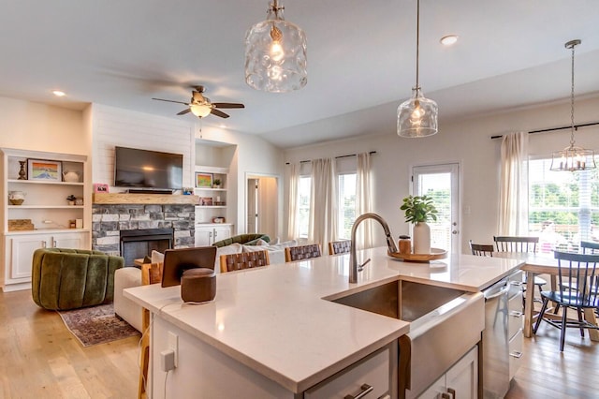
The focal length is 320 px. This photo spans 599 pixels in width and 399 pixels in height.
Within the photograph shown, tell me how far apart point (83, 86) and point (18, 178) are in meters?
2.08

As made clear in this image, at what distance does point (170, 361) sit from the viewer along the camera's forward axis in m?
1.23

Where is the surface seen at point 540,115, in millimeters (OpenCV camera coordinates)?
(3482, -1210, 4633)

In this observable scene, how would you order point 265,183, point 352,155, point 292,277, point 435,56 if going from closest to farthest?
point 292,277 < point 435,56 < point 352,155 < point 265,183

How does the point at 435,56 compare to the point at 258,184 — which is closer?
the point at 435,56

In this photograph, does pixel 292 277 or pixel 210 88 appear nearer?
pixel 292 277

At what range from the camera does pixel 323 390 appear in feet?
2.75

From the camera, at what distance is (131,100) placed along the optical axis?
5277 mm

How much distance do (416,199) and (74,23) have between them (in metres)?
3.49

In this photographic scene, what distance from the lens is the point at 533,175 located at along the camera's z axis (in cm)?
469

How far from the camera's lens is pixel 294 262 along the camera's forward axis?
7.74 ft

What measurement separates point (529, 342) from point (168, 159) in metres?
6.10

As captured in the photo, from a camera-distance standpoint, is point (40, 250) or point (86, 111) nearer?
point (40, 250)

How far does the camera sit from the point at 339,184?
285 inches

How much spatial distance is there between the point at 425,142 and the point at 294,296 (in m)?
5.14

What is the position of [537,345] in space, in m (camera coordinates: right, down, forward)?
(2.33, 1.43, 3.14)

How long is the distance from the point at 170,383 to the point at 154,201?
5.24m

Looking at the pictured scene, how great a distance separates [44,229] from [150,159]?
2.05 m

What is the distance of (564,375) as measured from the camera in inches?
101

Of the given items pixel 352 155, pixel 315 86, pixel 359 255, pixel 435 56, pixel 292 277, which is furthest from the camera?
pixel 352 155

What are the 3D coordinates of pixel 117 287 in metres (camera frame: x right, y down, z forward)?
(-2.13, 1.03, 3.76)

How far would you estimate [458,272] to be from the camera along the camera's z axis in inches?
80.1

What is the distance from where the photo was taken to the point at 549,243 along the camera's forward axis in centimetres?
454
